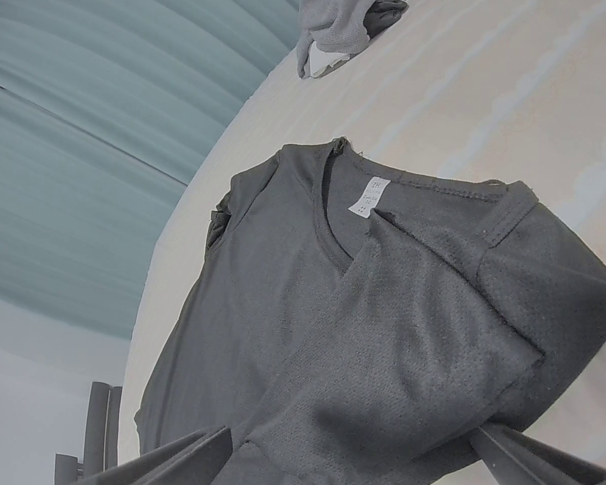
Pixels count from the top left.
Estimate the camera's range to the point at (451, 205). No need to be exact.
That's 5 inches.
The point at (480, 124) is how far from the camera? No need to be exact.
Somewhere near 6 inches.
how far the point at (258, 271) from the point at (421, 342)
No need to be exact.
Around 7 inches.
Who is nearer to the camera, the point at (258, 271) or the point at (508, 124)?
It looks like the point at (508, 124) is nearer.
